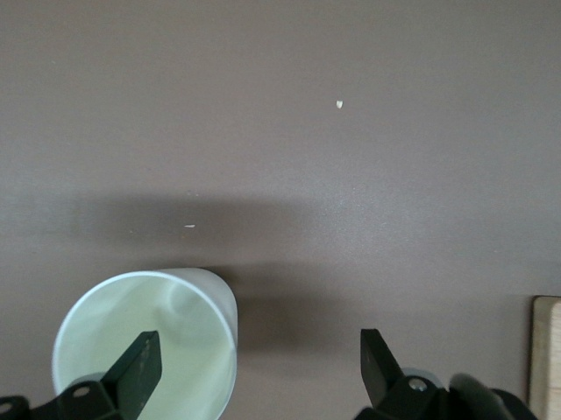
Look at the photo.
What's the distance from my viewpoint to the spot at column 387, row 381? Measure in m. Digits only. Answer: 0.112
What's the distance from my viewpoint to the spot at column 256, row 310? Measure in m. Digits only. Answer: 0.218
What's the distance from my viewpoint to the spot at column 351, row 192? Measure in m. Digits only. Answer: 0.220
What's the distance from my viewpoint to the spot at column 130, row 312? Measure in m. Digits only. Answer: 0.192
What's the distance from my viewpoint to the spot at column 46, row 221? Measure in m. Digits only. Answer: 0.219
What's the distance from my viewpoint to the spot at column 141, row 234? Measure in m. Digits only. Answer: 0.219
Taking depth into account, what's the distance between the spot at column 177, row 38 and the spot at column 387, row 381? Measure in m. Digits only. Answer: 0.230
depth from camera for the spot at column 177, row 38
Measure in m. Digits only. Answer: 0.224
